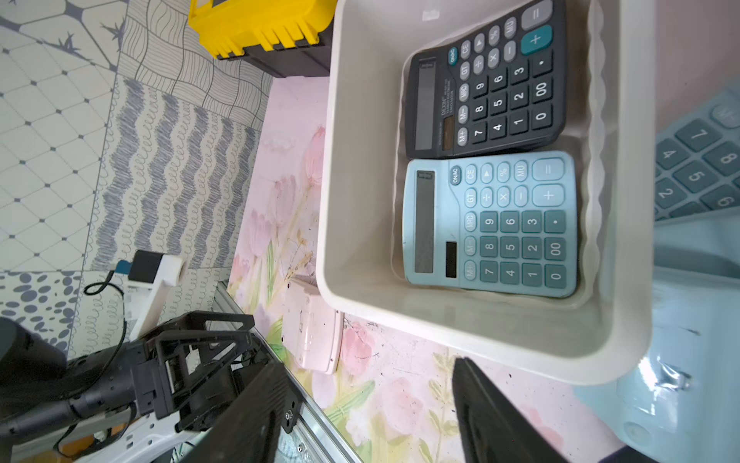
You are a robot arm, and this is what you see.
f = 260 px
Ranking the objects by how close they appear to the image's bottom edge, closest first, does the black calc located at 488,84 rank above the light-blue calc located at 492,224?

no

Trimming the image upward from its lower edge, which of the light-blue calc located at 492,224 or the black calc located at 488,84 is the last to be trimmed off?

the black calc

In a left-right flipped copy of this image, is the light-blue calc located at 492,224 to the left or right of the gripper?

left

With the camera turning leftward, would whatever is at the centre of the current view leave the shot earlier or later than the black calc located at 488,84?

later

